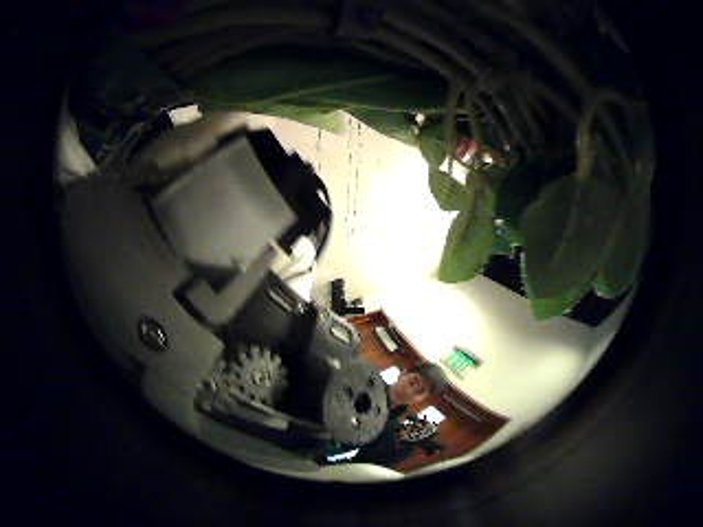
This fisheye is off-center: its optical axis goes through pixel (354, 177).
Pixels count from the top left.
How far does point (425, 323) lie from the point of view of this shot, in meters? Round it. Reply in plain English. Point (425, 323) appears at a camera distance of 1.12 meters.
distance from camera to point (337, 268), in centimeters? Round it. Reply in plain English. In this image, the depth of point (337, 268) is roughly 115 centimeters.
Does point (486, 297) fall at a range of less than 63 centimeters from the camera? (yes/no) No.
